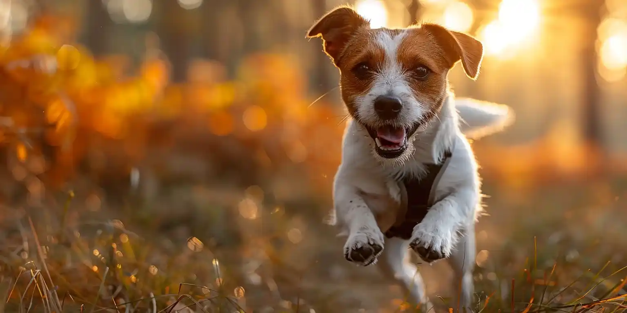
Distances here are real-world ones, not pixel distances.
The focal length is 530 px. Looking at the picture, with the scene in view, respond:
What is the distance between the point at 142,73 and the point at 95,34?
36.5ft

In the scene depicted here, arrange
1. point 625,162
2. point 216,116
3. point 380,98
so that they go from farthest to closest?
point 625,162 → point 216,116 → point 380,98

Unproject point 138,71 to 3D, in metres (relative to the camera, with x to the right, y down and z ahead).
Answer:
(-3.09, -1.50, 9.40)

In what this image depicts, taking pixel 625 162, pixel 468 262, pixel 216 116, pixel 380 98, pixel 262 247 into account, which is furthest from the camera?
pixel 625 162

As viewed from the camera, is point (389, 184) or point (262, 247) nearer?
point (389, 184)

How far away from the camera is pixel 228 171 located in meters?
8.86

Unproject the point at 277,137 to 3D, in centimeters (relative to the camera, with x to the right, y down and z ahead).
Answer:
(-59, -31, 886)

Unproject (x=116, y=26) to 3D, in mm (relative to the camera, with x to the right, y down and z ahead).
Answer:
(-11503, -7609, 31172)

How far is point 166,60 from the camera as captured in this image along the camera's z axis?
12523 millimetres

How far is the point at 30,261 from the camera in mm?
2859

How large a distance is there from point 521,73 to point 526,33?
38.5m

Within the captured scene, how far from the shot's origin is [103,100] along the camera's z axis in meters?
6.26

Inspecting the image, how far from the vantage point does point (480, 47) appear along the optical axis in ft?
10.2

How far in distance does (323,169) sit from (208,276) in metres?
4.98

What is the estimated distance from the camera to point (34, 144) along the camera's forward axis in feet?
16.8

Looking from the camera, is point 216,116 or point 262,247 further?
point 216,116

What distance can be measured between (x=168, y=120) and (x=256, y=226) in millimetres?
3573

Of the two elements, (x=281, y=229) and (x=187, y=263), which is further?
(x=281, y=229)

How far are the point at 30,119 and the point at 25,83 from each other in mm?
335

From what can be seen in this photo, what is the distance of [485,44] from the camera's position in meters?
3.21

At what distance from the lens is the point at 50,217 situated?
417cm

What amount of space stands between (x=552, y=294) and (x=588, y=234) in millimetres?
2901

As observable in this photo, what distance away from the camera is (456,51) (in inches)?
124
